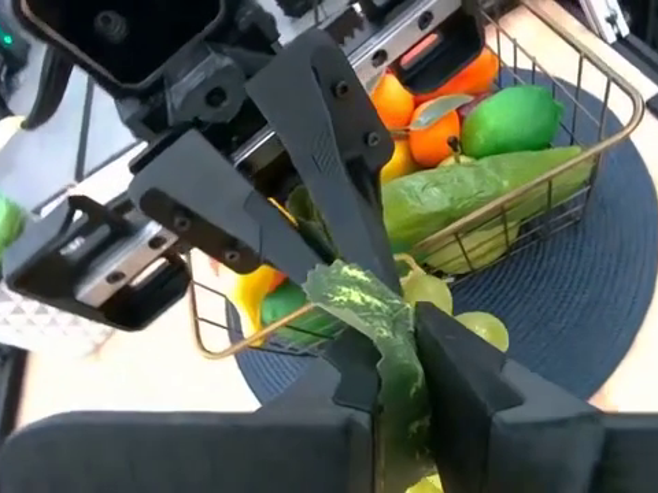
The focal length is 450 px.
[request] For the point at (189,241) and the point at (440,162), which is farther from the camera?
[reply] The point at (440,162)
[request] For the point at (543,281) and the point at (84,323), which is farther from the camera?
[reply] The point at (84,323)
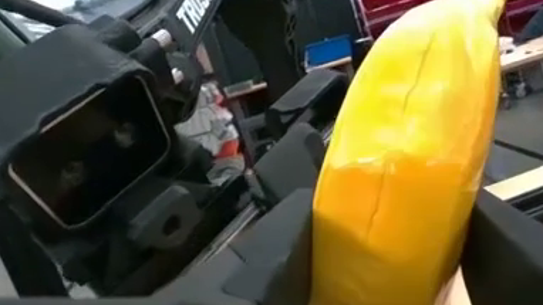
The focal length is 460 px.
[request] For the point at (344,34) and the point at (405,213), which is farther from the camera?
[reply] The point at (344,34)
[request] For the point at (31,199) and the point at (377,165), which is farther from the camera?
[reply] The point at (31,199)
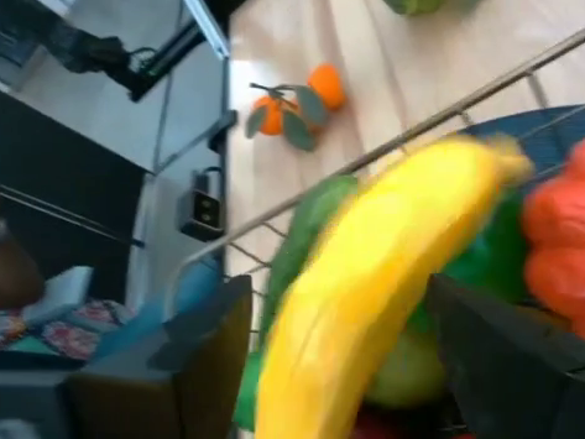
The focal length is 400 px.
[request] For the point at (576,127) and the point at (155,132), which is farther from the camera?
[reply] The point at (155,132)
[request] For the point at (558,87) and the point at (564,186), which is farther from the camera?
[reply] The point at (558,87)
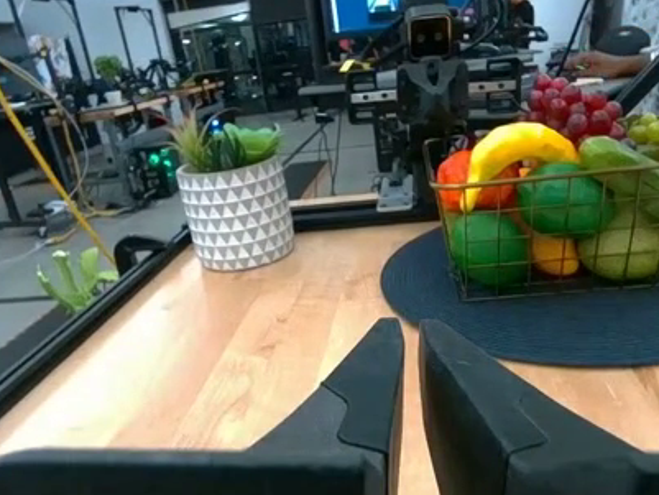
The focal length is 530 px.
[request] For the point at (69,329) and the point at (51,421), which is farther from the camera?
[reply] The point at (69,329)
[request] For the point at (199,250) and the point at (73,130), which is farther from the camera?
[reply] The point at (73,130)
